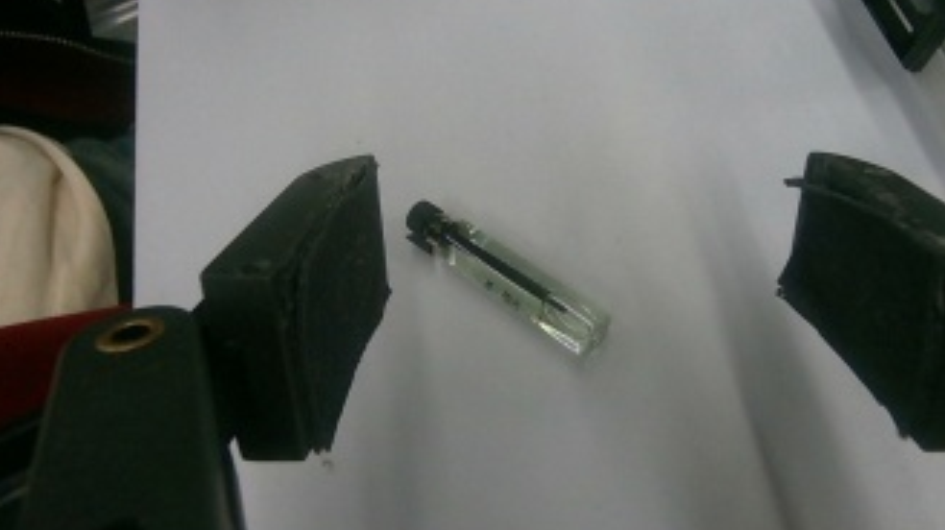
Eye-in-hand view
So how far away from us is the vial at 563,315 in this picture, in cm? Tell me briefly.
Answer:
From the viewpoint of this photo, the vial at 563,315 is 13.1 centimeters away.
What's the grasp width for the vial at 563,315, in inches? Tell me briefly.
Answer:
The real-world width of the vial at 563,315 is close to 0.4 inches.
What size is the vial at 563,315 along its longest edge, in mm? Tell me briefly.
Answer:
End to end, the vial at 563,315 spans about 52 millimeters.
